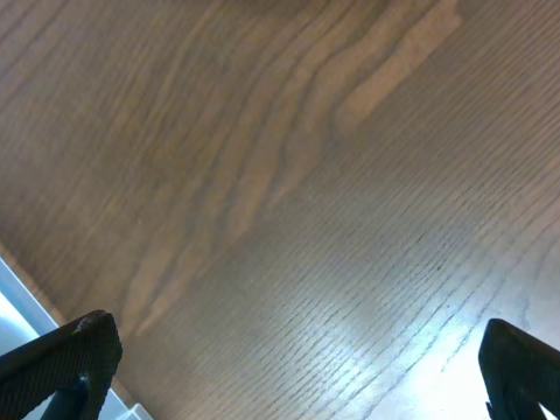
How far into the scene is the spot at 405,222, counting from the camera?
Options: 47.7 cm | 12.9 cm | 91.6 cm | 24.8 cm
24.8 cm
Going by depth from the camera, is the spot at 118,88 the nearer one relative to the spot at 520,222?
Options: Yes | No
No
If you measured straight from the spot at 538,370 to the spot at 520,222 with a ruler, what would you get?
Options: 41.3 cm | 19.6 cm
19.6 cm
Depth of the spot at 91,23 from the viewer?
Options: 113.7 cm | 54.8 cm | 26.4 cm | 236.0 cm
26.4 cm
What's the camera depth reading for the spot at 265,99?
Options: 14.7 cm | 25.1 cm | 8.6 cm
25.1 cm
Which one is deeper in the image, the spot at 523,40 or the spot at 538,370?
Options: the spot at 523,40 | the spot at 538,370
the spot at 523,40
Please compute the straight-line distance between the spot at 405,222 and the spot at 523,40.
Options: 3.2 cm | 12.8 cm | 6.4 cm
12.8 cm
